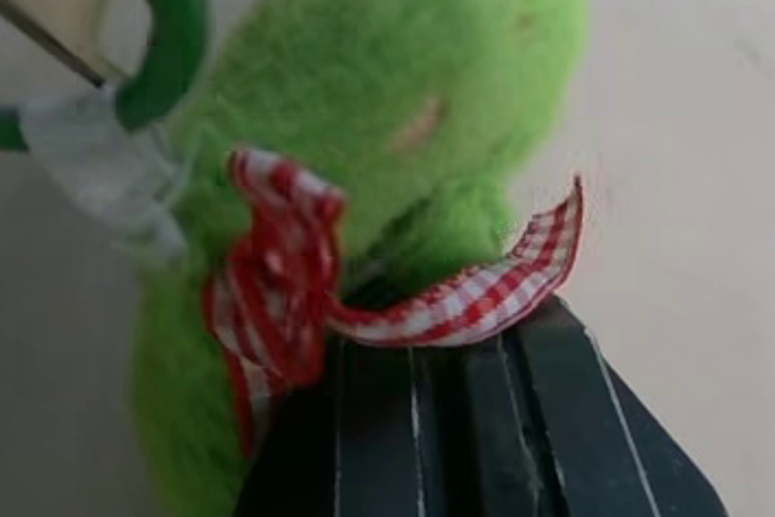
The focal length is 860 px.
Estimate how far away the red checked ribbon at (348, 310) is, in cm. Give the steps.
Real span ≈ 2.5 cm
Endpoints: (203, 297), (506, 326)
Apparent span = √((506 − 203)² + (326 − 297)²) = 304 px
Depth = focal length × real span / apparent span = 860 × 2.5 / 304 = 7.1 cm
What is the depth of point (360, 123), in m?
0.082
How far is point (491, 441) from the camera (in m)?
0.065
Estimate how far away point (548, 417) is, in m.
0.065
